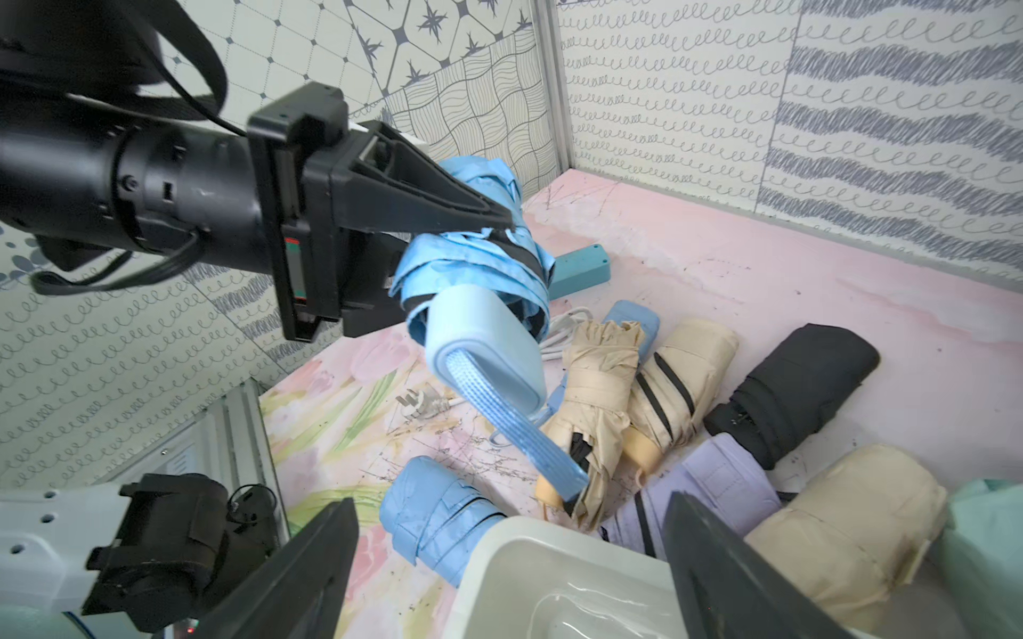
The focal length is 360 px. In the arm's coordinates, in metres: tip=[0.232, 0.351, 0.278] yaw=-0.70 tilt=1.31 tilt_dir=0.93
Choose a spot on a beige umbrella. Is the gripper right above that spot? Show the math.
Beige umbrella: at (587, 424)
Spot straight below the gripper: below the picture
Error right in the picture: about 0.028 m
Error up in the picture: about 0.136 m
Picture right, in the arm's axes = (cos(yaw), sin(yaw)) = (cos(-0.70), sin(-0.70)) = (0.765, -0.644)
Picture up, in the arm's axes = (-sin(yaw), cos(yaw)) = (0.644, 0.765)
Move = error right * picture right + error up * picture up = 0.028 * (0.765, -0.644) + 0.136 * (0.644, 0.765) = (0.109, 0.086) m
New position = tip + move = (0.232, 0.351) + (0.109, 0.086) = (0.341, 0.437) m
Length of the move = sqrt(0.109^2 + 0.086^2) = 0.139 m
Lined up (within 0.02 m)? 0.139 >= 0.02, so no
